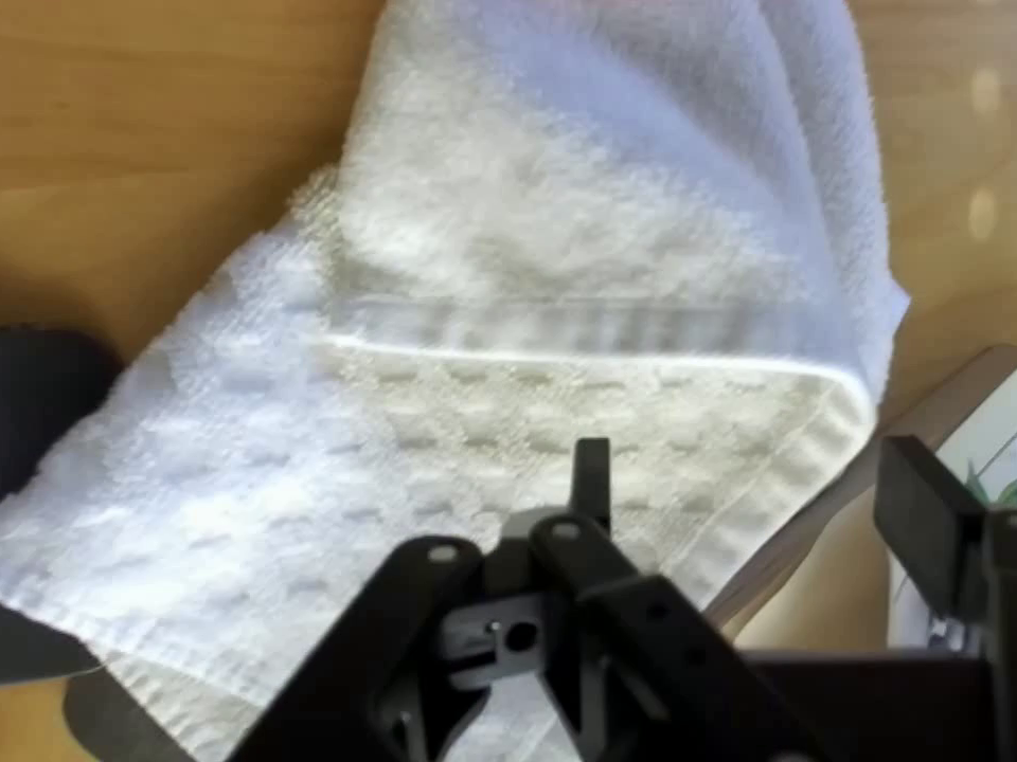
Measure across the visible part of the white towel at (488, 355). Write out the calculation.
Physical size ~ 14.7 cm
Opposite edges: (293, 204), (749, 558)
Apparent size = sqrt((749 - 293)**2 + (558 - 204)**2) = 577 px
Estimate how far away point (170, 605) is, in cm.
18.2
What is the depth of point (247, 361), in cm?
18.5
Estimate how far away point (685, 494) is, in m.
0.21
